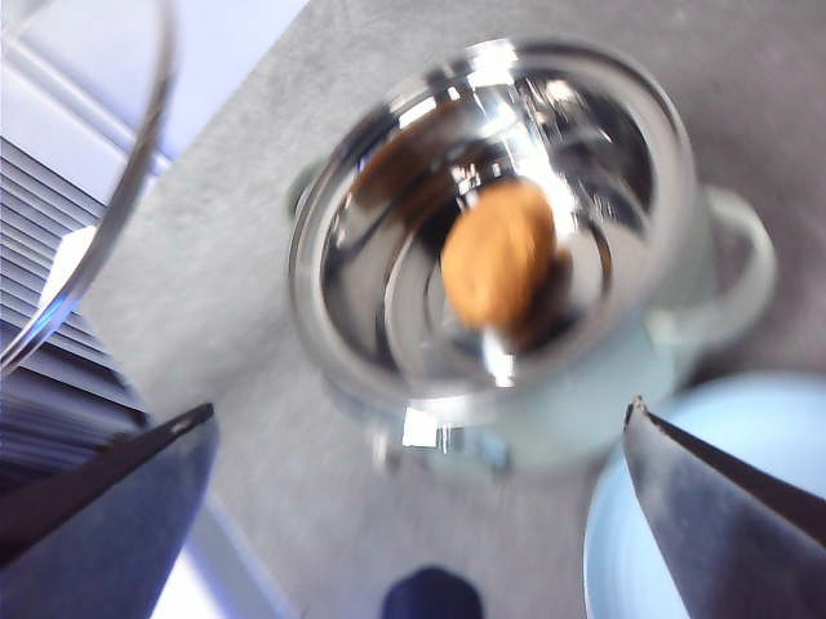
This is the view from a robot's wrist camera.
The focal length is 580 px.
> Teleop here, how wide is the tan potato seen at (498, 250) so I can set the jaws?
It's about 68mm across.
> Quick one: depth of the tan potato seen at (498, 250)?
The tan potato seen at (498, 250) sits about 344mm away.
